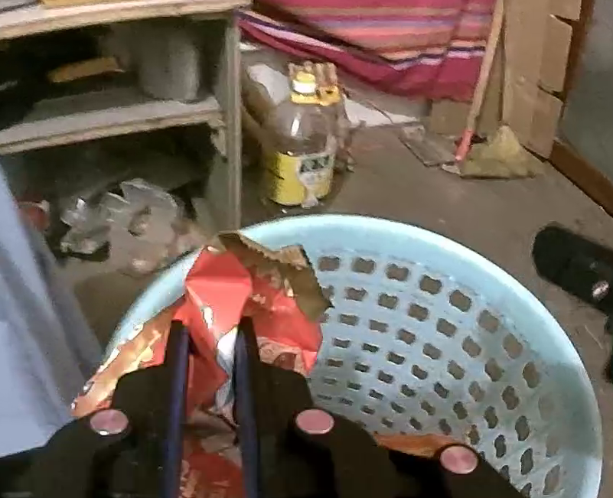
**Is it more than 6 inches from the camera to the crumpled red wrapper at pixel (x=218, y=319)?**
No

